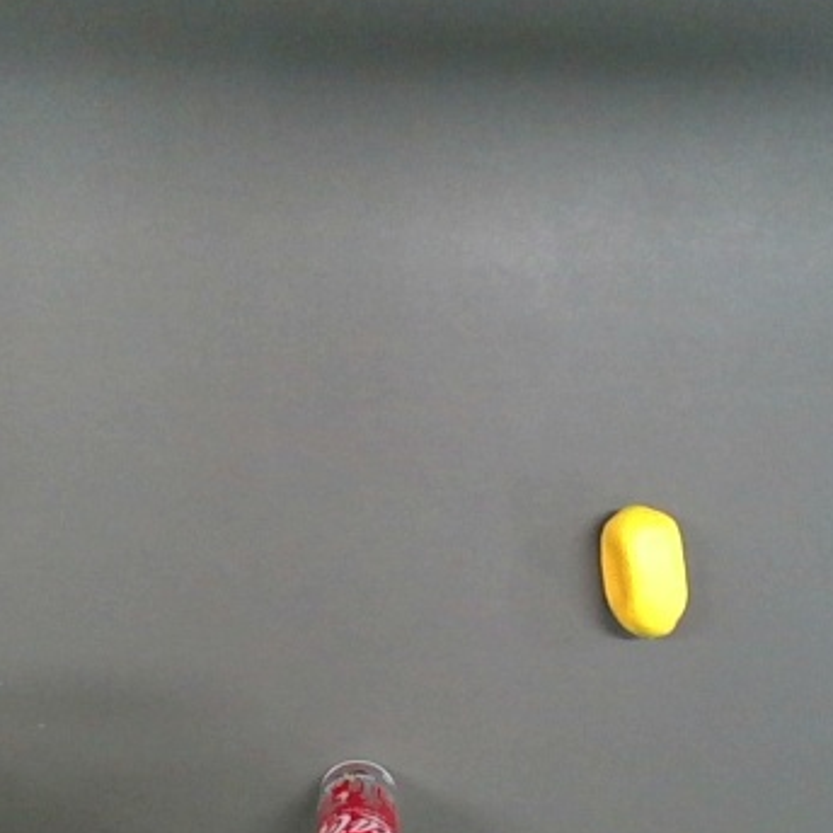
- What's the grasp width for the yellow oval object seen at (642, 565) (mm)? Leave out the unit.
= 50
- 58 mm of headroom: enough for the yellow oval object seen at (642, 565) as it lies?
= Yes.
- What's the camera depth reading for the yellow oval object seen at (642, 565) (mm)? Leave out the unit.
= 563
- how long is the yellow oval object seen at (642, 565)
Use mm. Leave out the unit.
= 79
